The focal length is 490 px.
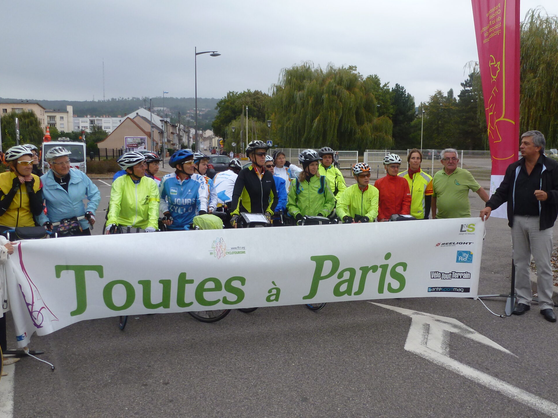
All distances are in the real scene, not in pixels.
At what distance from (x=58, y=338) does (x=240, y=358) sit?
74.8 inches

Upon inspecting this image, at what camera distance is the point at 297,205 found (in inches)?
266

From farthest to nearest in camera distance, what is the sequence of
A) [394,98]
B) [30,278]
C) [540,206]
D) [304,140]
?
[394,98]
[304,140]
[540,206]
[30,278]

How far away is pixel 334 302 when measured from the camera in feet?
18.1

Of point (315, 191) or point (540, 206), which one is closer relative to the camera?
point (540, 206)

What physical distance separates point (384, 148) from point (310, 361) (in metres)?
41.4

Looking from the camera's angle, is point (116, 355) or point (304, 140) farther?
point (304, 140)

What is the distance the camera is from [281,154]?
32.3ft

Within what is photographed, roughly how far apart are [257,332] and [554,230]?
9.43 metres

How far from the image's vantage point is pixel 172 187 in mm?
6284

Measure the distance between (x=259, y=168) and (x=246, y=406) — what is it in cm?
392

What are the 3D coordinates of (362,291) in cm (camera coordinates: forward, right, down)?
(510, 88, 87)

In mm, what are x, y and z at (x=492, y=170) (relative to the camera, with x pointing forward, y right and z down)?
(6557, 2939, -528)

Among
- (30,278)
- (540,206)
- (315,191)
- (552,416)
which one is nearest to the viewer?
(552,416)

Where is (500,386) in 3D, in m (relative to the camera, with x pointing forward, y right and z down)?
(3.71, 1.73, 1.38)

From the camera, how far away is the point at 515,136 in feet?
20.7

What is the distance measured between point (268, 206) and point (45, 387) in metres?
3.69

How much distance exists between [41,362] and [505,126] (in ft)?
20.0

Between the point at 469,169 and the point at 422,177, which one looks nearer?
the point at 422,177

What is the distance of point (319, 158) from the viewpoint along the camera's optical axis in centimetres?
688

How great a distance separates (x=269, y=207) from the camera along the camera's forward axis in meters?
6.81

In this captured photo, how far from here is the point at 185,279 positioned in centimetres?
464

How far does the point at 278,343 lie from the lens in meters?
4.64
